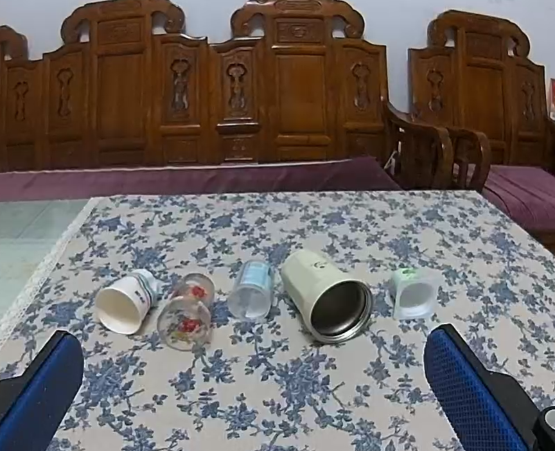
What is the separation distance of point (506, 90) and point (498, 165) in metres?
0.338

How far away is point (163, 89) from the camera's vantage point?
1.562m

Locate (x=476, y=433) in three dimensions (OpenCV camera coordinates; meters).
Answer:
(0.048, 0.050, 0.085)

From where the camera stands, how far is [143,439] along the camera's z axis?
387 millimetres

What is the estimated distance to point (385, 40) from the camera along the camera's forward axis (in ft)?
5.234

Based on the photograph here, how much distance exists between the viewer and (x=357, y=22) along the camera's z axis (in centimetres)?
153.7

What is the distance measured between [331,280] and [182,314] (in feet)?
0.627

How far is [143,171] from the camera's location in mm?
1509

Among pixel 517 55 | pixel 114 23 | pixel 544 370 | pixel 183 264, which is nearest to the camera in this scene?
pixel 544 370

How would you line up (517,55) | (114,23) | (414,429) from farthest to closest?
(517,55)
(114,23)
(414,429)

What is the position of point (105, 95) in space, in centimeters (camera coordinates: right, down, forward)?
(-68.4, -52.0, 154.9)

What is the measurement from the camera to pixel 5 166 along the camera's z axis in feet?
5.143

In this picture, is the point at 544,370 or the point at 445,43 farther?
the point at 445,43

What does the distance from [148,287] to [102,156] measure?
1.192m

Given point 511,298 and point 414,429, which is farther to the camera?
point 511,298

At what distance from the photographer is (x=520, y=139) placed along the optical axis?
65.29 inches

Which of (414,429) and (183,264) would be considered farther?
(183,264)

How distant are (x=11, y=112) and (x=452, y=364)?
1.926 meters

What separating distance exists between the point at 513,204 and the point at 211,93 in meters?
1.155

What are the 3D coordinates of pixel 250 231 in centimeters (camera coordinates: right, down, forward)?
(-5.2, 1.2, 82.8)

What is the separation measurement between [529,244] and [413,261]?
0.297 meters

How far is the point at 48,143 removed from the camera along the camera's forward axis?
1.566 metres

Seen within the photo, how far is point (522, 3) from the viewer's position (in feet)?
4.980
